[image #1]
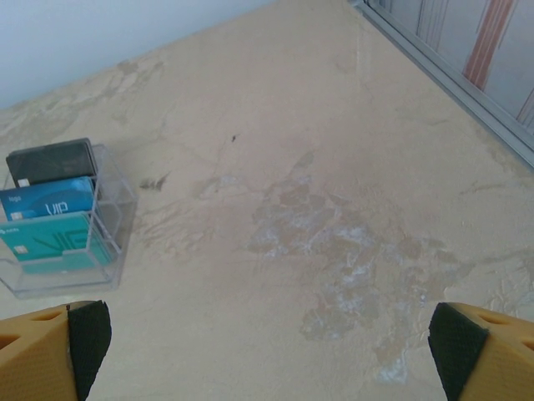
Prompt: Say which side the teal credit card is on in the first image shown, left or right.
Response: left

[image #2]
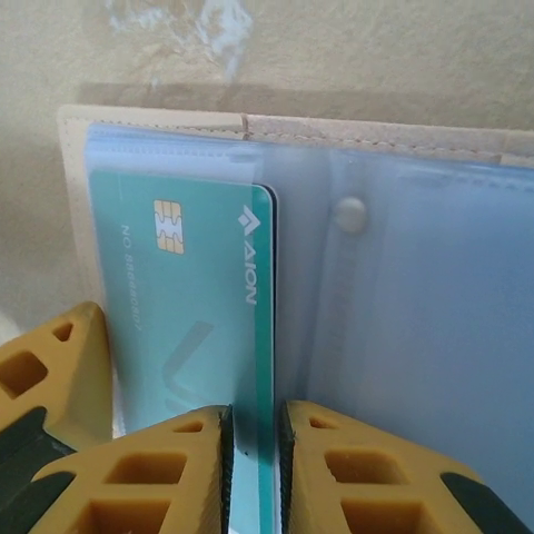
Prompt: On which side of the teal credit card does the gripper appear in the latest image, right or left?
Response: right

